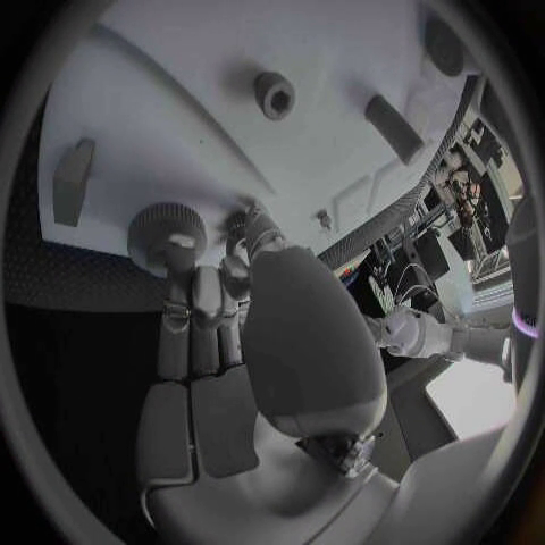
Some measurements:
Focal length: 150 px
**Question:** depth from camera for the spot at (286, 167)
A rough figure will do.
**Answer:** Approximately 0.08 m.

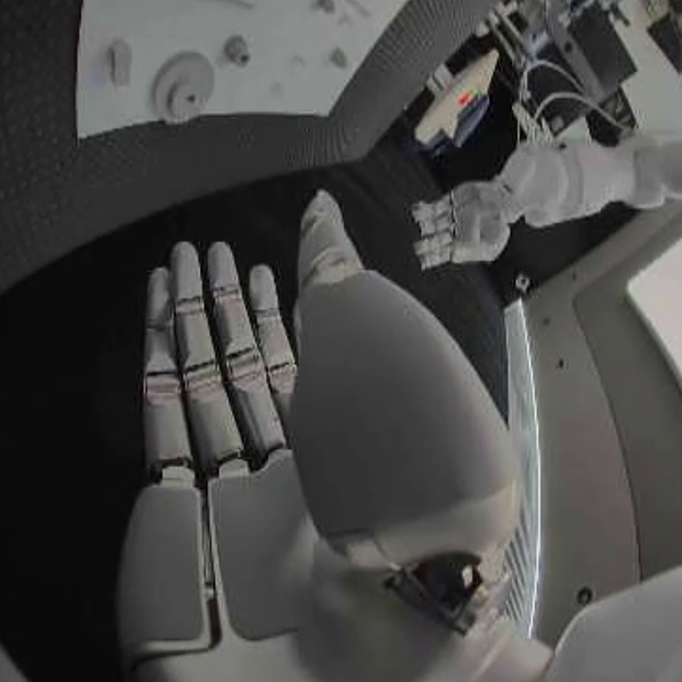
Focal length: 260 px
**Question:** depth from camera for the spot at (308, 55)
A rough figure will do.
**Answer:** Approximately 0.23 m.

